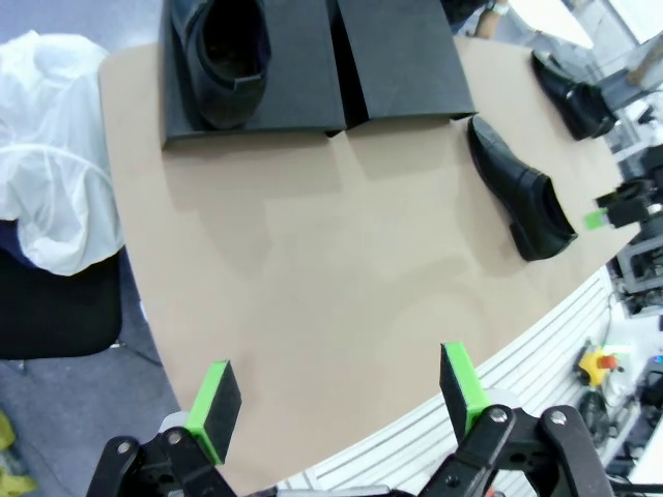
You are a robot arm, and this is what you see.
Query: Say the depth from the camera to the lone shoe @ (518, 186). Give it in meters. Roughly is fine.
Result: 0.55 m.
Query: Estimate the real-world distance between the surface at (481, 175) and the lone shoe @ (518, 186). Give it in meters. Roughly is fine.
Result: 0.07 m.
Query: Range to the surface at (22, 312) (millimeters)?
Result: 675 mm.
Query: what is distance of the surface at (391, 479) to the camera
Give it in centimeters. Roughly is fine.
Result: 56 cm.
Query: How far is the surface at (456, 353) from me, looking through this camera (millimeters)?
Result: 140 mm.
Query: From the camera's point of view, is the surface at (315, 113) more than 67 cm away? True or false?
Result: False.
